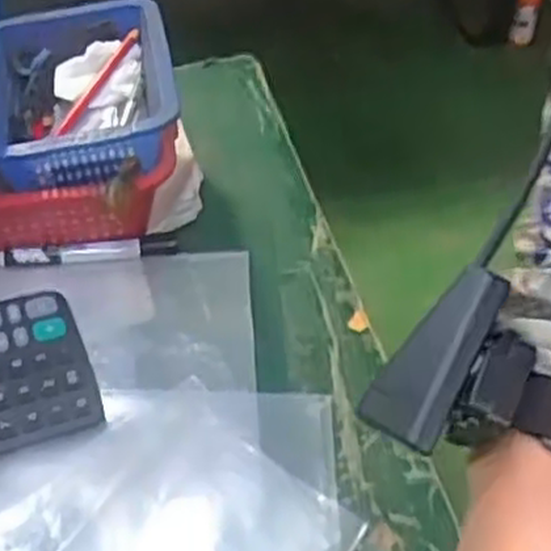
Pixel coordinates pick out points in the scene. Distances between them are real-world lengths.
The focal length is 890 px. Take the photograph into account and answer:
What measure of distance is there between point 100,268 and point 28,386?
139 millimetres

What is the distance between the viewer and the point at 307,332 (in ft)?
2.29

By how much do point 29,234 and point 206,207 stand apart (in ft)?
0.51

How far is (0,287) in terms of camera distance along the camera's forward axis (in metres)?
0.69

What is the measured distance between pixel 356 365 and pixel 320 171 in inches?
52.36

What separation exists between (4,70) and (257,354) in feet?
1.14

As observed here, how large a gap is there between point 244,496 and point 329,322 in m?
0.16

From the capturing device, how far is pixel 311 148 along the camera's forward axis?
1.95 meters

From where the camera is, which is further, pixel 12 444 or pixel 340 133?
pixel 340 133

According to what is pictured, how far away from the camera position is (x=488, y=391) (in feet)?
1.06

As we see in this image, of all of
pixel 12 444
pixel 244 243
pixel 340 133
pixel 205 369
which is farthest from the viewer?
pixel 340 133

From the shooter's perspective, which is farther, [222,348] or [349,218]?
[349,218]

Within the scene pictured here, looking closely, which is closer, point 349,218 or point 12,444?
point 12,444

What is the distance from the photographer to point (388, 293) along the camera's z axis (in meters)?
1.89

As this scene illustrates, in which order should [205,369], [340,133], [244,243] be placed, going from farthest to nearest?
[340,133] > [244,243] > [205,369]

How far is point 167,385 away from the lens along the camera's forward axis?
0.66 m

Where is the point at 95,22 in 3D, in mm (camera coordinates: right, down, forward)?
(-167, -234, 798)

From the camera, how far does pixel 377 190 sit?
2.06 m

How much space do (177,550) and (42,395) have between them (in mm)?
138

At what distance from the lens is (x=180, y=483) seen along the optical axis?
610 millimetres

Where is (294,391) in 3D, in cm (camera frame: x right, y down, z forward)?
(1.2, 8.2, 66.1)

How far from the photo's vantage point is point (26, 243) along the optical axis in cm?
71.8

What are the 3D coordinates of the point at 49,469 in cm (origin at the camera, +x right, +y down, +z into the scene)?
(-15.2, 12.8, 60.2)
